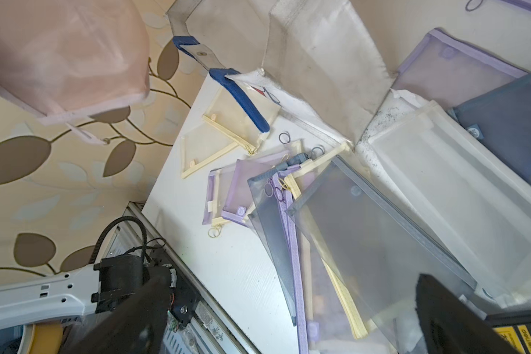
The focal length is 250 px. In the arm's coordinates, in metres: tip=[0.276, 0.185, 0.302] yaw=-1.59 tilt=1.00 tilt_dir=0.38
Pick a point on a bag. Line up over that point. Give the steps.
Bag: pixel (507, 234)
Going straight down, the gripper lands at: (403, 277)
Gap right in the picture: about 0.118 m
Gap up in the picture: about 0.043 m
Picture right, in the arm's axes = (cos(yaw), sin(yaw)) = (cos(-1.59), sin(-1.59)) = (-0.019, -1.000)
Picture up, in the arm's axes = (-sin(yaw), cos(yaw)) = (1.000, -0.019)
Move = gap right * picture right + gap up * picture up = 0.118 * (-0.019, -1.000) + 0.043 * (1.000, -0.019) = (0.041, -0.119) m
Goal = tip + move = (0.276, 0.185) + (0.041, -0.119) = (0.317, 0.066) m
Length of the move = sqrt(0.041^2 + (-0.119)^2) = 0.126 m
Lined up already (within 0.02 m)? 0.126 >= 0.02, so no
